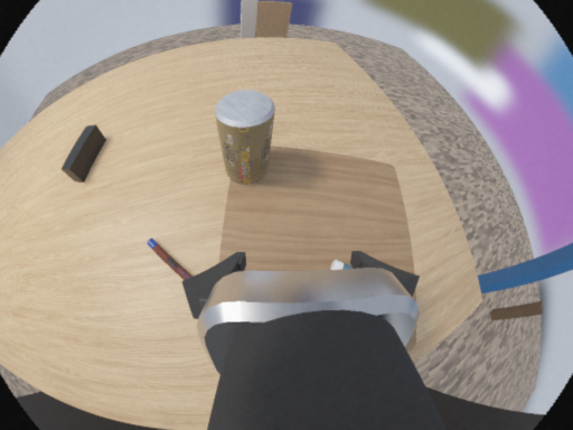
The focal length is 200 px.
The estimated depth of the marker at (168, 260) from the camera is 0.225 meters.
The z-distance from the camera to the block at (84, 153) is 0.237 meters.
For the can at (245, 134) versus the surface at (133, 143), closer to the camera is the can at (245, 134).
